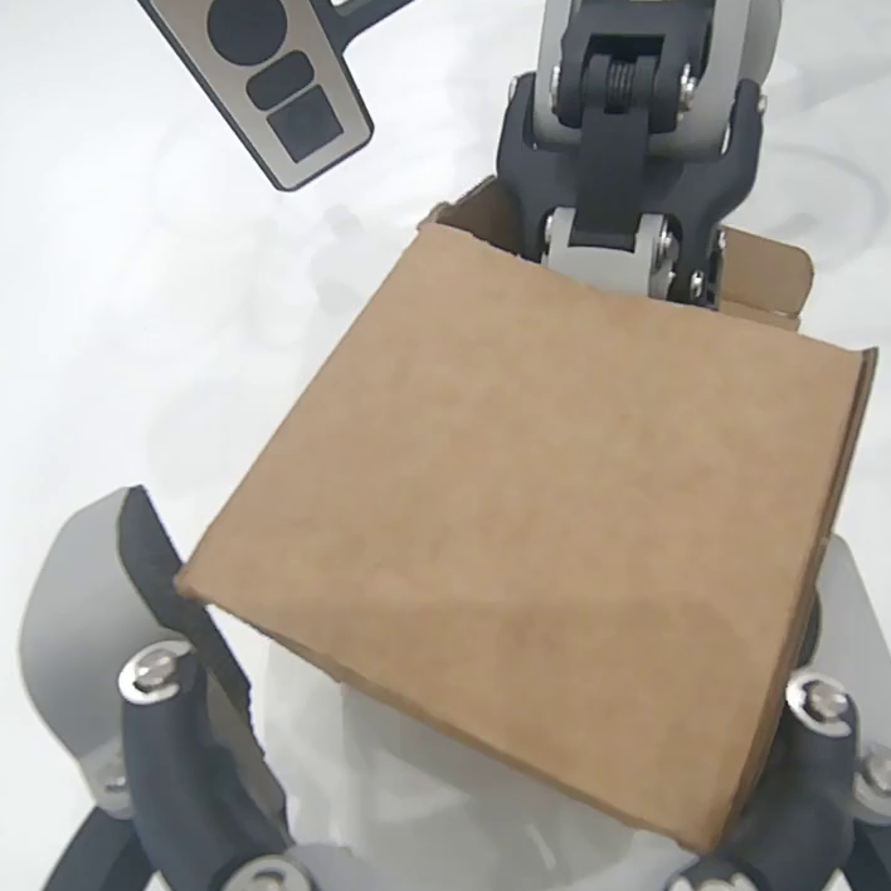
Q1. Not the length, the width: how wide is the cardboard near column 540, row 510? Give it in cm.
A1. 8.2

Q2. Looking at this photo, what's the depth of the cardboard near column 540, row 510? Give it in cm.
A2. 8.7

